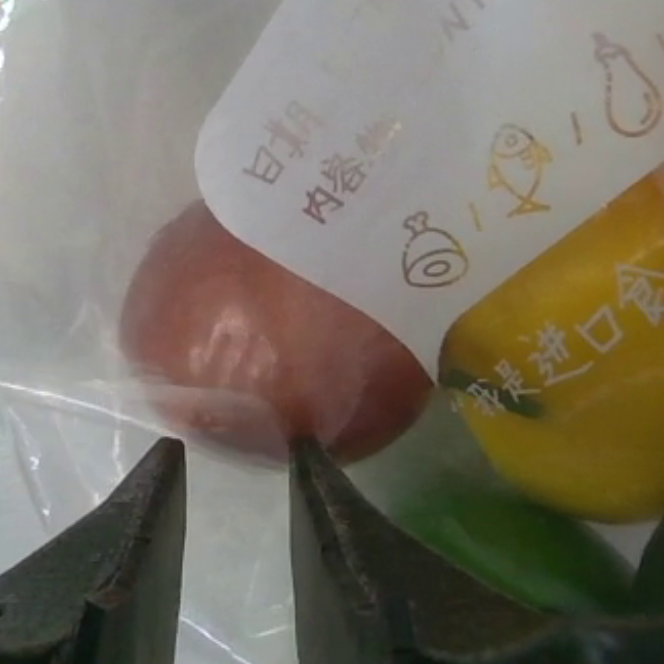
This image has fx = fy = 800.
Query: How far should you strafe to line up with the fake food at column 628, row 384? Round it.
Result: Right 0.06m.
